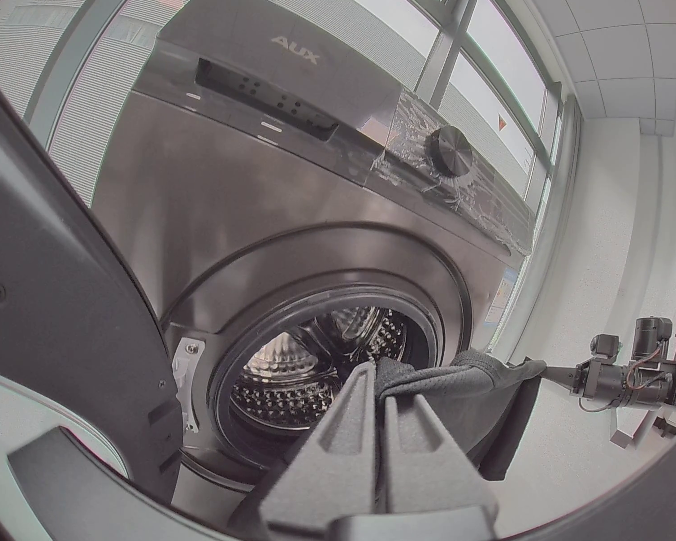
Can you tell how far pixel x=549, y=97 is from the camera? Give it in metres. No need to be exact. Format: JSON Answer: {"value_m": 1.27}
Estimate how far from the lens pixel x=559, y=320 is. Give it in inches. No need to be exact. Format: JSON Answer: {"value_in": 60}
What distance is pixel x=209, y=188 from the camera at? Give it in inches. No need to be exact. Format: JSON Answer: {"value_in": 6}
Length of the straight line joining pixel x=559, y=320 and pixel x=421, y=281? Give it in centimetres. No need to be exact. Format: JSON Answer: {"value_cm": 229}
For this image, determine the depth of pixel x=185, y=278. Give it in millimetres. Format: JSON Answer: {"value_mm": 181}
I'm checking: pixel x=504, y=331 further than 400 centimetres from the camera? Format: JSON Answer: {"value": false}
